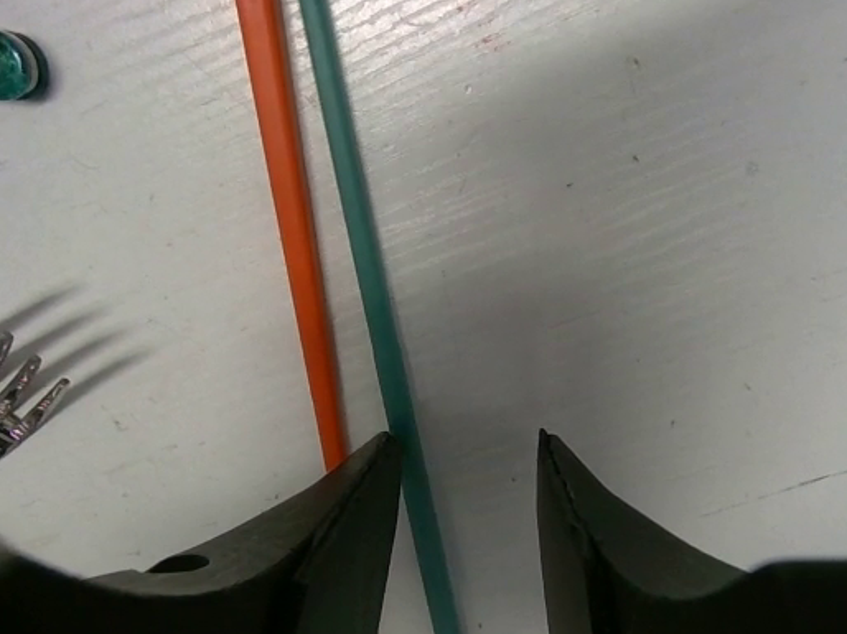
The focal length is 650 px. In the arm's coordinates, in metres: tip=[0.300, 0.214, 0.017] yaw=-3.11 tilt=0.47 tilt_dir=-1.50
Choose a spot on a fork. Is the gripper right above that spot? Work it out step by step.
Fork: at (0, 394)
Going straight down, the gripper lands at: (469, 435)
Offset right in the picture: about -0.110 m
Offset up in the picture: about 0.011 m
Picture right, in the arm's axes = (cos(yaw), sin(yaw)) = (cos(-3.11), sin(-3.11)) = (-1.000, -0.032)
Picture up, in the arm's axes = (-sin(yaw), cos(yaw)) = (0.032, -1.000)
Move = offset right * picture right + offset up * picture up = -0.110 * (-1.000, -0.032) + 0.011 * (0.032, -1.000) = (0.110, -0.007) m
Target = tip + move = (0.300, 0.214) + (0.110, -0.007) = (0.410, 0.207) m
Distance to move = sqrt(0.110^2 + (-0.007)^2) = 0.110 m
Lined up (within 0.02 m)? 0.110 >= 0.02, so no
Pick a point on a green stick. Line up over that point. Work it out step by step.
Green stick: at (371, 303)
Going straight down, the gripper lands at: (469, 435)
Offset right in the picture: about -0.021 m
Offset up in the picture: about 0.034 m
Picture right, in the arm's axes = (cos(yaw), sin(yaw)) = (cos(-3.11), sin(-3.11)) = (-1.000, -0.032)
Picture up, in the arm's axes = (-sin(yaw), cos(yaw)) = (0.032, -1.000)
Move = offset right * picture right + offset up * picture up = -0.021 * (-1.000, -0.032) + 0.034 * (0.032, -1.000) = (0.022, -0.033) m
Target = tip + move = (0.300, 0.214) + (0.022, -0.033) = (0.322, 0.181) m
Distance to move = sqrt(0.022^2 + (-0.033)^2) = 0.040 m
Lined up to begin with (within 0.02 m)? 0.040 >= 0.02, so no
